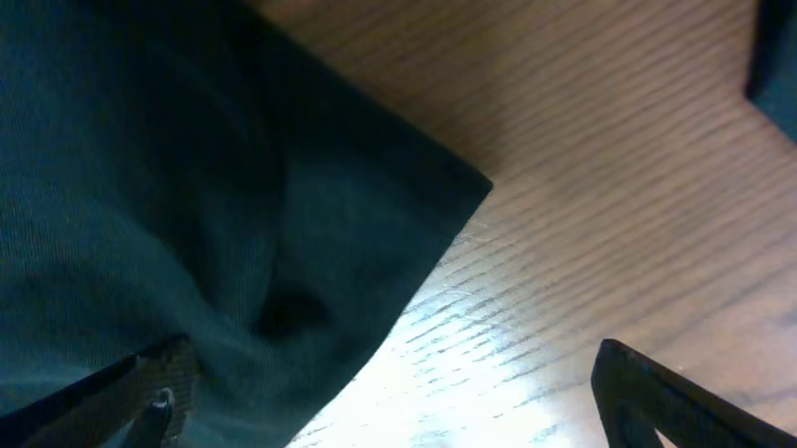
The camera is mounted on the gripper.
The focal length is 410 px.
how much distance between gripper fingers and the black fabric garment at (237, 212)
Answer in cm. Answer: 6.8 cm
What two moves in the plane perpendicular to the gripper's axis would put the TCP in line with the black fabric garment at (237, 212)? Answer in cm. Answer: left 4.8 cm and up 2.3 cm
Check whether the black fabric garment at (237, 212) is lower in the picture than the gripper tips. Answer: no
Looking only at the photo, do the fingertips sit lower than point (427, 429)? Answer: no
